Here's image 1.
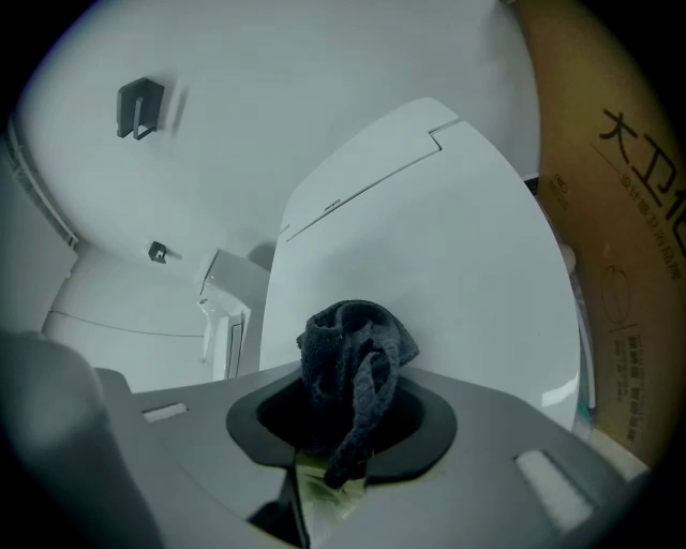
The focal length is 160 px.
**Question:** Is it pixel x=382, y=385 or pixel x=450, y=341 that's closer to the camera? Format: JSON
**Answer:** {"answer": "pixel x=382, y=385"}

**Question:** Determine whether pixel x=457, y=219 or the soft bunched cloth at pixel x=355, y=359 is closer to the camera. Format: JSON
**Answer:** {"answer": "soft bunched cloth at pixel x=355, y=359"}

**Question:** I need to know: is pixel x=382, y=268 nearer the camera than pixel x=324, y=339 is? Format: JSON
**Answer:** {"answer": false}

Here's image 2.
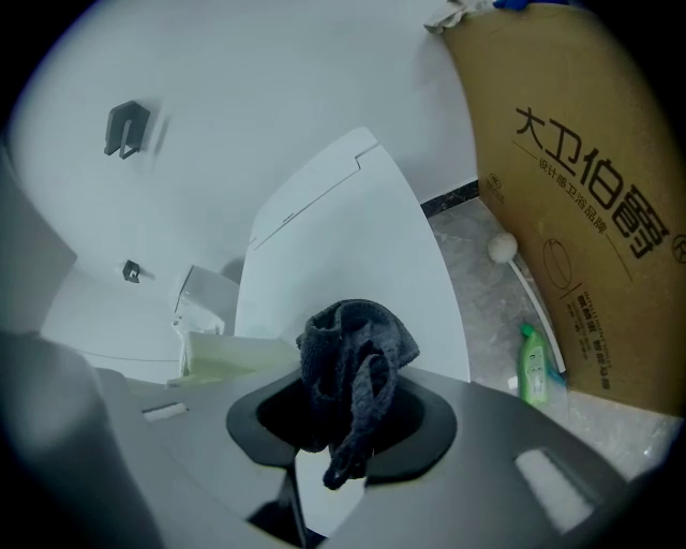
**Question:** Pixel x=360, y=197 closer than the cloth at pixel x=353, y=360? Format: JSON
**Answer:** {"answer": false}

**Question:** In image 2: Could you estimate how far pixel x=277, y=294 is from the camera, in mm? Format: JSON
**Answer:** {"answer_mm": 248}

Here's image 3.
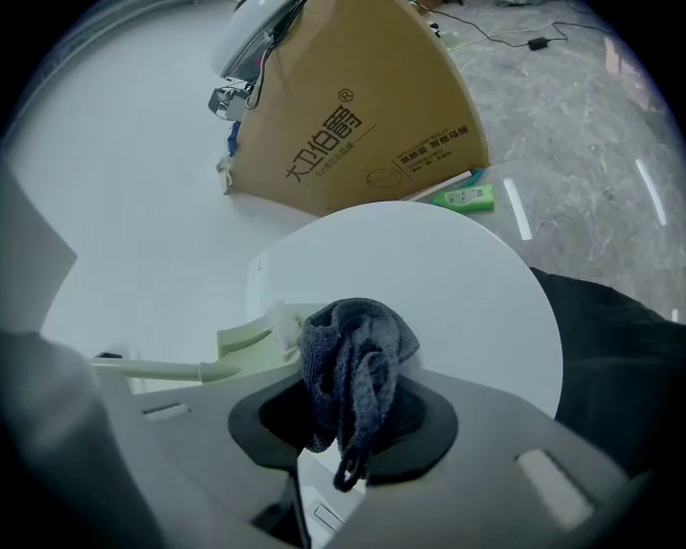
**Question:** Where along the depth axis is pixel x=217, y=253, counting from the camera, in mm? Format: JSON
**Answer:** {"answer_mm": 562}

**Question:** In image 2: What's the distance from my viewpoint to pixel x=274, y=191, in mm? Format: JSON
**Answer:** {"answer_mm": 536}

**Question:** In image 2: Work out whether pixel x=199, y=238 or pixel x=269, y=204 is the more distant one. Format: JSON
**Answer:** {"answer": "pixel x=199, y=238"}

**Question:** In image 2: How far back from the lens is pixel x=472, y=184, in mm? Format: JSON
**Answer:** {"answer_mm": 519}

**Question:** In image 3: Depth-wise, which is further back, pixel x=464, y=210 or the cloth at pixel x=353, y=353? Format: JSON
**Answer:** {"answer": "pixel x=464, y=210"}

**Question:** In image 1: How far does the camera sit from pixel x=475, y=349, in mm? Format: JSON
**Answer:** {"answer_mm": 82}

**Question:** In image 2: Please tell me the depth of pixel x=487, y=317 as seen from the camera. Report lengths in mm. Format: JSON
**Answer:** {"answer_mm": 425}

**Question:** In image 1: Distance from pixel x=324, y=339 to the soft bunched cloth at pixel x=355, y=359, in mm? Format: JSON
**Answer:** {"answer_mm": 19}

